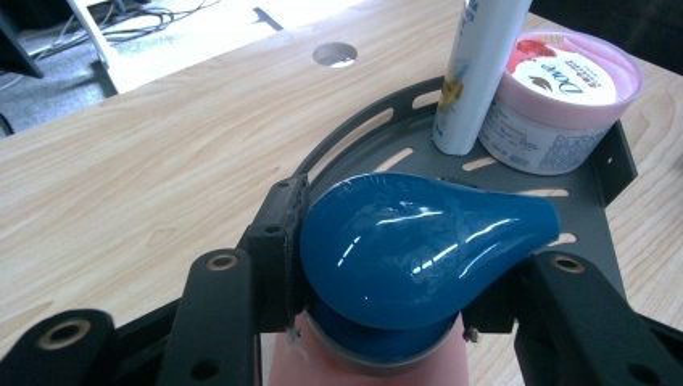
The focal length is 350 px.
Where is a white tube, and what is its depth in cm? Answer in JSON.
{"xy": [474, 73], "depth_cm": 23.2}
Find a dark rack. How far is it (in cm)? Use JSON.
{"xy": [601, 161], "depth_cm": 27.1}
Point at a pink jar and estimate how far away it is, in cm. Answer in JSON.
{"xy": [564, 97], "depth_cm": 22.9}
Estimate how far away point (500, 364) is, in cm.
19.7
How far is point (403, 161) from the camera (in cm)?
29.1
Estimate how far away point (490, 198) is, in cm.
7.9
